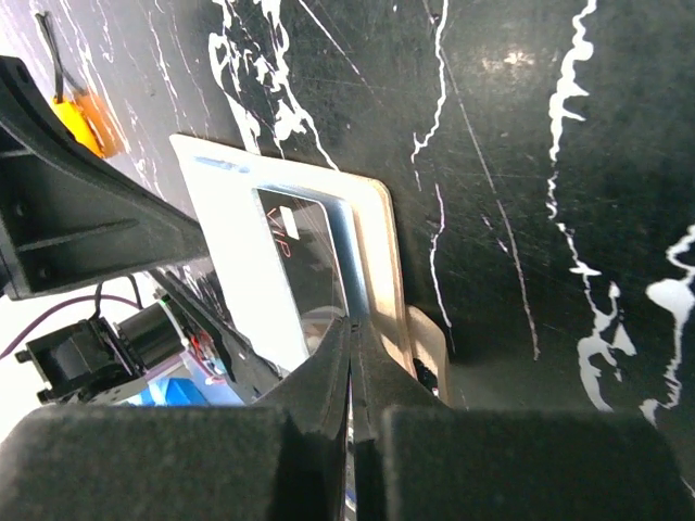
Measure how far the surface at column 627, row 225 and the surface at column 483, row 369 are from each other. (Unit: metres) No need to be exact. 0.06 metres.
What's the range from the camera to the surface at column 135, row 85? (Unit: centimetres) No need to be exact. 25 centimetres.
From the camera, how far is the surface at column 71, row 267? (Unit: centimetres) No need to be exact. 22 centimetres.
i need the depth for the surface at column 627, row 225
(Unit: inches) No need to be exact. 3 inches.
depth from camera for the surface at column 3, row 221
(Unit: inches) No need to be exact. 8 inches.
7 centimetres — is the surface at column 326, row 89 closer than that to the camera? No.
